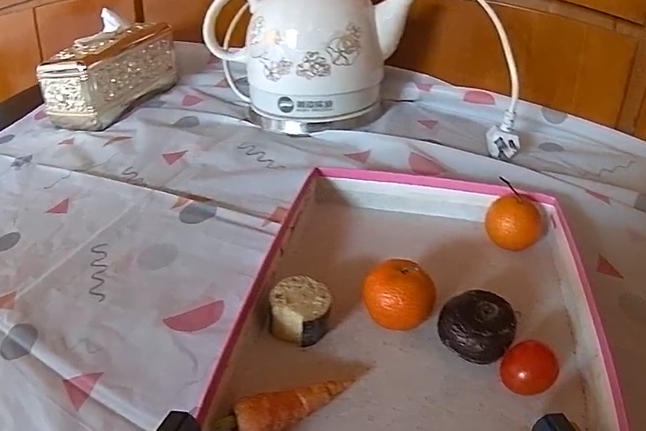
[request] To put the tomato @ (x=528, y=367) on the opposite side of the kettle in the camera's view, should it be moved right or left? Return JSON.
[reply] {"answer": "left"}
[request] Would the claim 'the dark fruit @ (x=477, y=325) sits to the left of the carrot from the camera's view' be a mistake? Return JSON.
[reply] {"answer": "yes"}
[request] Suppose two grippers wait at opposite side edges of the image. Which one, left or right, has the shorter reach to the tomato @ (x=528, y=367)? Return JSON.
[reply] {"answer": "right"}
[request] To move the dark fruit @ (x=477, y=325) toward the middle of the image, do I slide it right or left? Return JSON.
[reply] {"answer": "left"}
